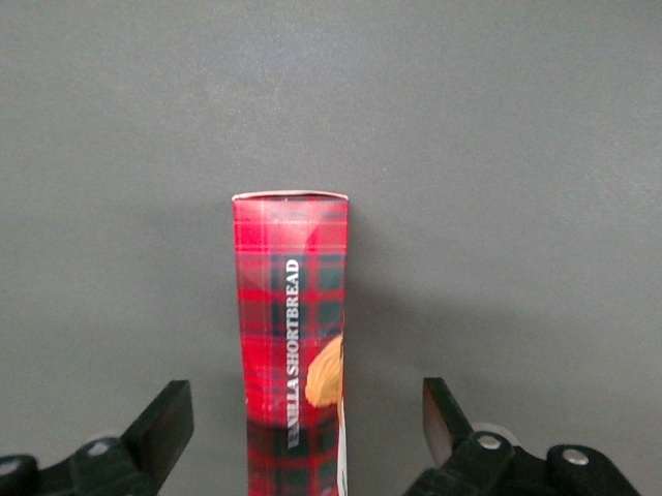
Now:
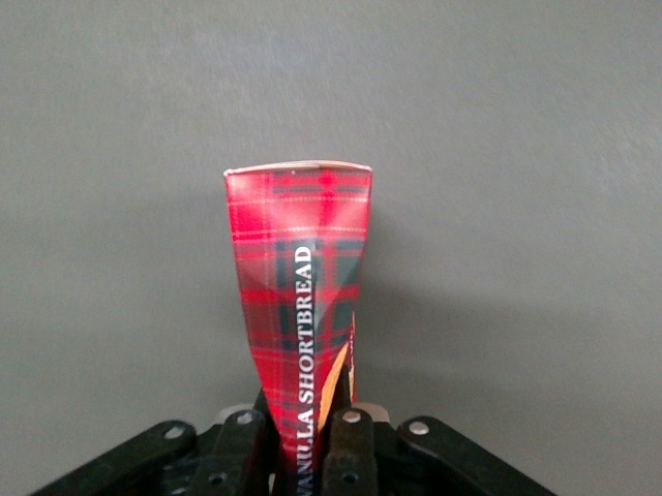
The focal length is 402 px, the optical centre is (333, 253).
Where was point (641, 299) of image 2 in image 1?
[619, 332]
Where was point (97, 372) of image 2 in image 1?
[109, 395]
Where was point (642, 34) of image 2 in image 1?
[617, 91]
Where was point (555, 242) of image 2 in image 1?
[540, 278]
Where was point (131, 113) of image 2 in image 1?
[147, 156]
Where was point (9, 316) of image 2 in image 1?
[28, 342]
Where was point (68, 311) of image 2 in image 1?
[83, 338]
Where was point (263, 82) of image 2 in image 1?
[269, 129]
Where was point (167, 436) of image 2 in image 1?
on the gripper
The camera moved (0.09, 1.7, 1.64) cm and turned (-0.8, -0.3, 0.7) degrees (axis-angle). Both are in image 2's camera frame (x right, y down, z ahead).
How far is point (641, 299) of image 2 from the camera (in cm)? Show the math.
In image 1: (619, 332)
Lens distortion: small
Without the rotation = (619, 332) rotated by (0.8, 0.3, -0.7) degrees = (622, 323)
Parallax in y = 323 - 299 = 24 px
Pixels from centre = 323 - 253 = 70 px
Depth = (focal length · move down - pixels from centre · move ahead) / parallax = (402 · 1.7 - 70 · 1.64) / 24 = (683.4 - 114.8) / 24 = 568.6 / 24 = 23.7 cm
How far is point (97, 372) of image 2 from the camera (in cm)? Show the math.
In image 1: (109, 395)
Lens distortion: small
Without the rotation = (109, 395) rotated by (0.8, 0.3, -0.7) degrees = (115, 391)
Parallax in y = 391 - 372 = 19 px
Pixels from centre = 391 - 253 = 138 px
Depth = (focal length · move down - pixels from centre · move ahead) / parallax = (402 · 1.7 - 138 · 1.64) / 19 = (683.4 - 226.32) / 19 = 457.08 / 19 = 24.1 cm
